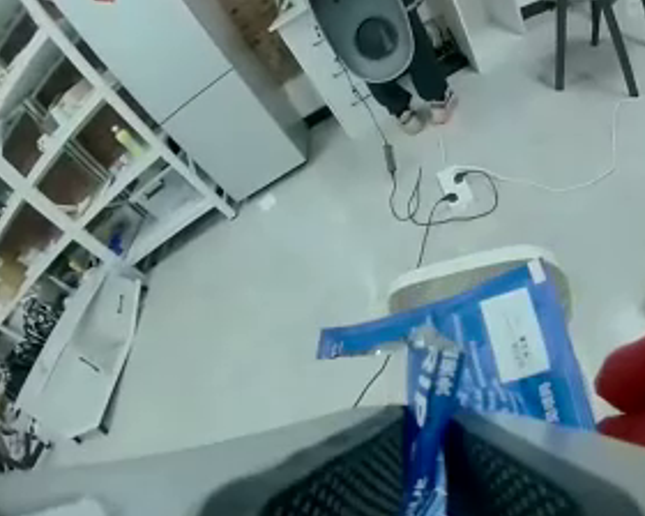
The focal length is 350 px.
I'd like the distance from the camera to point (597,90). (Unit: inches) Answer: Depth: 41in.
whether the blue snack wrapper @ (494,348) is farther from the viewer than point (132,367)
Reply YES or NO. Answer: NO
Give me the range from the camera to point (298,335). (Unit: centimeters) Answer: It's 130cm away.
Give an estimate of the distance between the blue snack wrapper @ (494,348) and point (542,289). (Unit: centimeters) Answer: approx 3cm
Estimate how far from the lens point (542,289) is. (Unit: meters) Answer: It's about 0.11m away.
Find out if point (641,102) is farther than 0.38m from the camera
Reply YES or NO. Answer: YES
